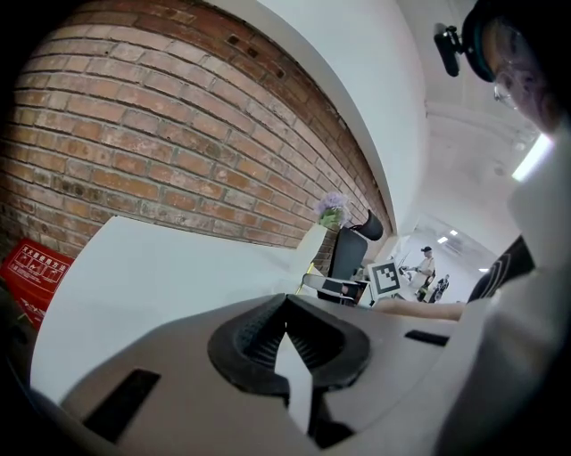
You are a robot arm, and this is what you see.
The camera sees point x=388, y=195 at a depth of 38.2 inches.
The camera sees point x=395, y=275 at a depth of 7.9 inches.
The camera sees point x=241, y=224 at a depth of 20.2 inches.
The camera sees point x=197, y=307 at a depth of 8.9 inches.
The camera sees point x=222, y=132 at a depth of 13.1 inches.
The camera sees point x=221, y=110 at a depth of 11.8 inches.
